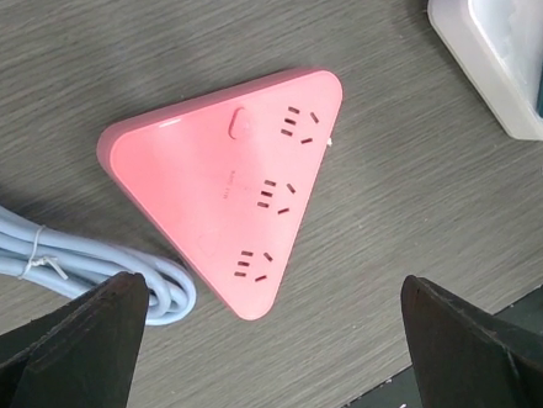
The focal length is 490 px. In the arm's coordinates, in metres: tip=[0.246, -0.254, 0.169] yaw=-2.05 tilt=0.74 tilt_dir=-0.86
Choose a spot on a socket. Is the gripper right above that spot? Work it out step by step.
Socket: at (218, 167)
Going straight down, the gripper lands at: (205, 217)
Gap right in the image: about 0.008 m
Gap up in the image: about 0.027 m
Image right, in the arm's axes = (cos(yaw), sin(yaw)) = (cos(-2.05), sin(-2.05)) = (-0.461, -0.887)
Image up, in the arm's axes = (-sin(yaw), cos(yaw)) = (0.887, -0.461)
Move = gap right * image right + gap up * image up = 0.008 * (-0.461, -0.887) + 0.027 * (0.887, -0.461) = (0.020, -0.020) m
Target = tip + move = (0.246, -0.254) + (0.020, -0.020) = (0.266, -0.274) m
Distance to move = sqrt(0.020^2 + (-0.020)^2) = 0.028 m
Lined up (within 0.02 m)? 0.028 >= 0.02, so no
